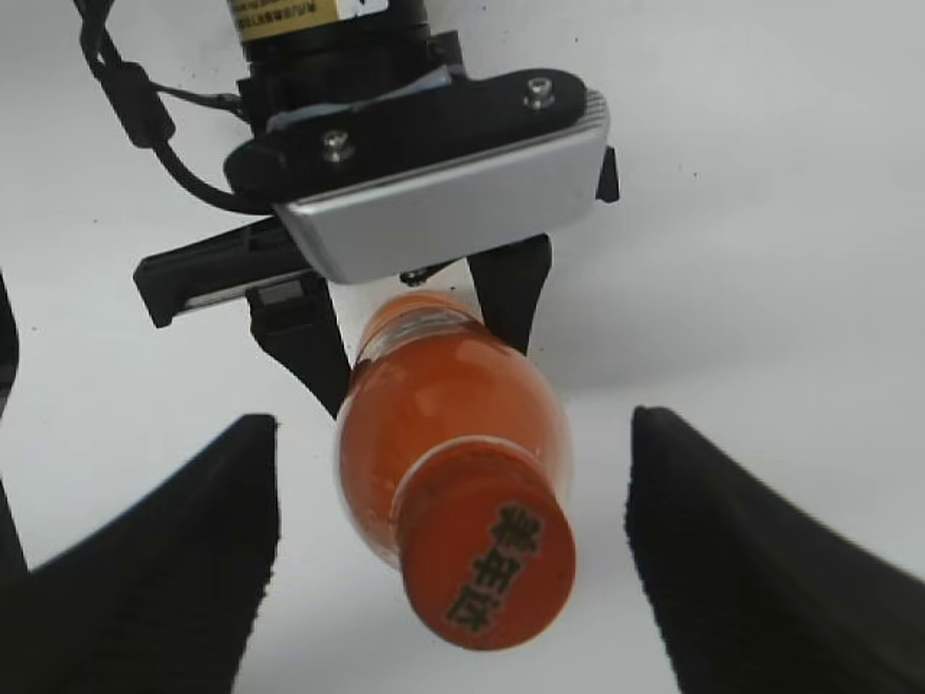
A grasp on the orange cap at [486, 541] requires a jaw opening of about 0.029 m.
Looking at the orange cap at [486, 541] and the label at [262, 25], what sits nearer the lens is the orange cap.
